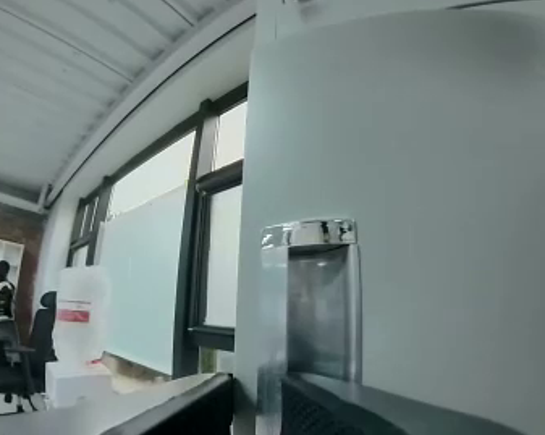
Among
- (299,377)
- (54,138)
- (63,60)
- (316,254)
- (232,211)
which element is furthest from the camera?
(54,138)

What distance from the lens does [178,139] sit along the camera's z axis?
194.2cm

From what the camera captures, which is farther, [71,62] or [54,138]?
[54,138]

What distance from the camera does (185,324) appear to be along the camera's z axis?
3.694ft

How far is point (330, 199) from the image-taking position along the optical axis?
0.12 m

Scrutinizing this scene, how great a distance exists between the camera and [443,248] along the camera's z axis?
0.329ft

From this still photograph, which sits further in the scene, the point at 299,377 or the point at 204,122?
the point at 204,122

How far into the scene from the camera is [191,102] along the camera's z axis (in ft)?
5.68

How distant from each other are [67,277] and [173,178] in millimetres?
1061

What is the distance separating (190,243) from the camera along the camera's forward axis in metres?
1.28

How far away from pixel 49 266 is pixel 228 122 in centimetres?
298.2

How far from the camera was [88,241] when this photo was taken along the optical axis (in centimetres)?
243.8

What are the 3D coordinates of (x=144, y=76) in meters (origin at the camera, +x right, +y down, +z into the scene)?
(-0.940, -1.094, 1.619)

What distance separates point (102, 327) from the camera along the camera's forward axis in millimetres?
951

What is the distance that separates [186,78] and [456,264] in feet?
6.07

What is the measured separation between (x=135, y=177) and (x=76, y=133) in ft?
3.08

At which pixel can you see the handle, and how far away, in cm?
(314,304), 10.4 cm

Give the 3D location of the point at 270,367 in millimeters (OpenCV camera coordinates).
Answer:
(0, 66, 95)
